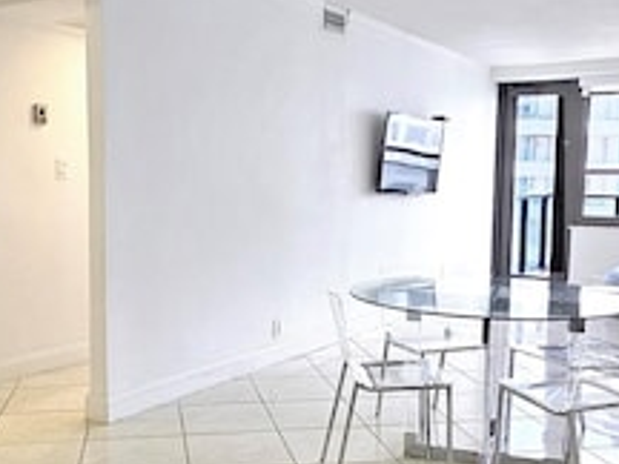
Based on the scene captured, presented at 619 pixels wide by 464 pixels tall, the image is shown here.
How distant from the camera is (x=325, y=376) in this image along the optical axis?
14.9ft

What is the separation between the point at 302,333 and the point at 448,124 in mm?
2659

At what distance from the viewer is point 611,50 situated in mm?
6665

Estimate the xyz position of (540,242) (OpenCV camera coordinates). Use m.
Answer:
(2.23, 0.10, 7.84)

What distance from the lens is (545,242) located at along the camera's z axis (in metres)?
7.79

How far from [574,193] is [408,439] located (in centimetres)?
478

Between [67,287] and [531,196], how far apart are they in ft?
15.6

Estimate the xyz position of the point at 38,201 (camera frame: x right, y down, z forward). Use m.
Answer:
(-1.55, -0.17, 4.52)

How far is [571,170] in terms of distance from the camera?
7.48m

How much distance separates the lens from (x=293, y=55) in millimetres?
4728

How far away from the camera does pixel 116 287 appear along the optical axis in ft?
12.0

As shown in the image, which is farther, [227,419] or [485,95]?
[485,95]

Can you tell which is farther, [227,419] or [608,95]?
[608,95]

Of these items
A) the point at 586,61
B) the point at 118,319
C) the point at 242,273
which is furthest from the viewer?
the point at 586,61

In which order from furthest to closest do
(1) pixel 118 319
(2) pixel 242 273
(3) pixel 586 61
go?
(3) pixel 586 61 → (2) pixel 242 273 → (1) pixel 118 319

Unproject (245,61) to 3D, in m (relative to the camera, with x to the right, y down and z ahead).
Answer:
(-0.35, -0.92, 4.32)

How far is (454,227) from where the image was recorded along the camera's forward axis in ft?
23.2

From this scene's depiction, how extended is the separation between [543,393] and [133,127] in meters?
2.11

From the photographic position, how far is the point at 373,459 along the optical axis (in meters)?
3.28

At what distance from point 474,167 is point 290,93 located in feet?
10.2

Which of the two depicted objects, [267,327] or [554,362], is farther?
[267,327]

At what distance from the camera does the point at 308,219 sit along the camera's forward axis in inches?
197

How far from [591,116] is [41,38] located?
5.02 m
